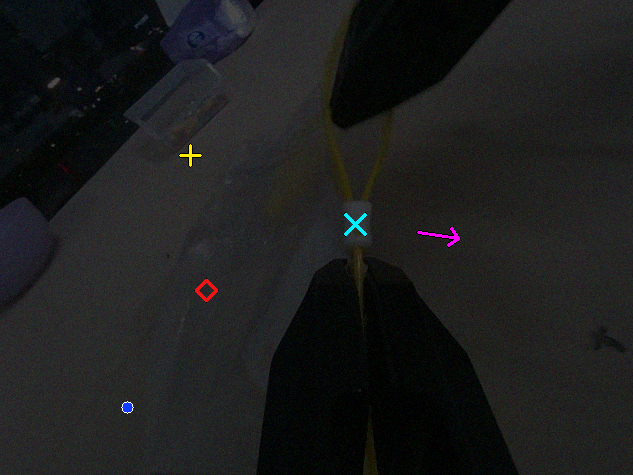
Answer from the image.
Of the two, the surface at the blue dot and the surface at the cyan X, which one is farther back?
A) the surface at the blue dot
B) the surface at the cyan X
A
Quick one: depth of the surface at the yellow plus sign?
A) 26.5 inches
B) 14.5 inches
B
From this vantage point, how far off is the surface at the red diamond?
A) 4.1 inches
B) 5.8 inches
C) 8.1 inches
C
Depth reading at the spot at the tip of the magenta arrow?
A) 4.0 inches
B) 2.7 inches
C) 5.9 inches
C
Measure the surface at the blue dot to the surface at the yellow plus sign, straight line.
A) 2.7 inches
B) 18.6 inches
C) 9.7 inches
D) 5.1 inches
C
